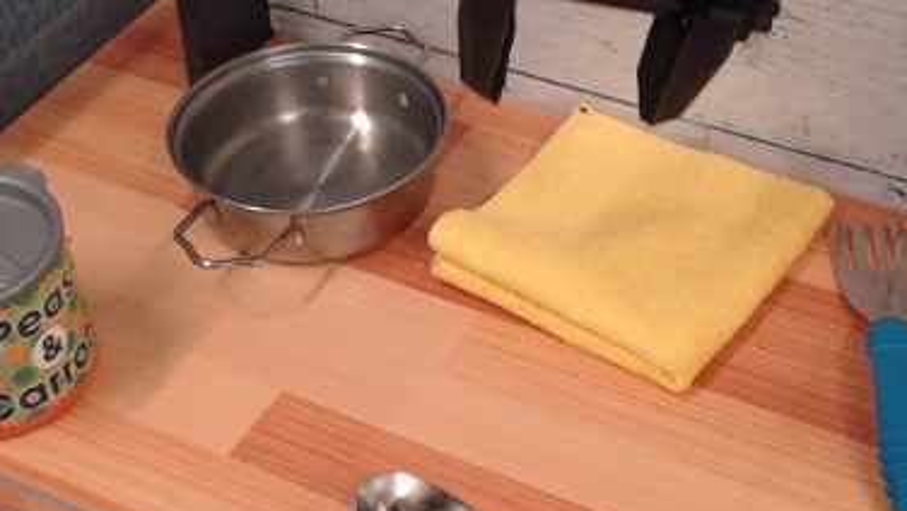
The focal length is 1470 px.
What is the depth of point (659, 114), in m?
0.449
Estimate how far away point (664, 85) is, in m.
0.439
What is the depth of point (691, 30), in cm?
41.5
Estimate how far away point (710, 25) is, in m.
0.414
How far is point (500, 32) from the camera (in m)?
0.418
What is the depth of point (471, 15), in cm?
41.3
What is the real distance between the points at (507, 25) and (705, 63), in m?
0.059
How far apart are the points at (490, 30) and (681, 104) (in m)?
0.065
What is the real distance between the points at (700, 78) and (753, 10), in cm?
2.5
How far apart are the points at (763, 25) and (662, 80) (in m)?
0.035
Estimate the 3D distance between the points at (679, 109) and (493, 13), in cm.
6.9
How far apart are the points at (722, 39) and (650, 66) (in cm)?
4.6
